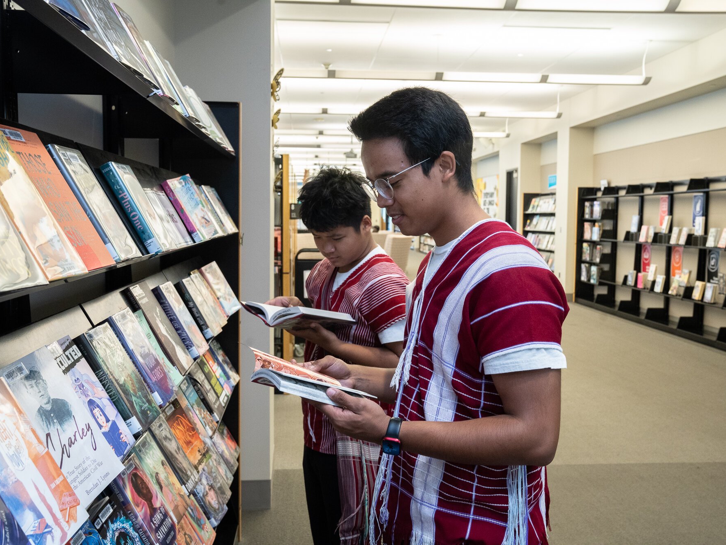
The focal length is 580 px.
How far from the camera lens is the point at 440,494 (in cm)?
110

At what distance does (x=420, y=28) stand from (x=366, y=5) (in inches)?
47.8

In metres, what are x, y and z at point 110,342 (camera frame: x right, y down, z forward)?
(-0.52, 0.15, 1.19)

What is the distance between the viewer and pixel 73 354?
1046 millimetres

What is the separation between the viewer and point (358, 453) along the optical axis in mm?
1726

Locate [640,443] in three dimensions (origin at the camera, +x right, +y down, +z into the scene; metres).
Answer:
(1.76, 1.08, 3.63)

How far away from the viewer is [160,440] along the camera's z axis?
153cm

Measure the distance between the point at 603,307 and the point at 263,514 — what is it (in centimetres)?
720

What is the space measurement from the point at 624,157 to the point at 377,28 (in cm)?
473

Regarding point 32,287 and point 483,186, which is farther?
point 483,186

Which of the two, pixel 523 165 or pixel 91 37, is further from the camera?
pixel 523 165

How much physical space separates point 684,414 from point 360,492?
11.0ft

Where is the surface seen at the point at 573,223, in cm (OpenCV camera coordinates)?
(359, -84, 979)

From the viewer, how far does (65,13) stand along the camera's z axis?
88cm

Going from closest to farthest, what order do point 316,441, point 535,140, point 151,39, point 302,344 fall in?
point 316,441, point 151,39, point 302,344, point 535,140

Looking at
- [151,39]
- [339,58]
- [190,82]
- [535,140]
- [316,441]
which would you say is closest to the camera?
[316,441]

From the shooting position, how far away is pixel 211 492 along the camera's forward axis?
6.06 feet

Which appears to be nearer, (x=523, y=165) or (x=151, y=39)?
(x=151, y=39)

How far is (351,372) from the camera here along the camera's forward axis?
1458mm

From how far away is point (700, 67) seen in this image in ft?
21.0

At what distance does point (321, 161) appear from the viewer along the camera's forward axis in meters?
21.7

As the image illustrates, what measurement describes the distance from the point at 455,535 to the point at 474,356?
0.33m

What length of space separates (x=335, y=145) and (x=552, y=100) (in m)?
7.25
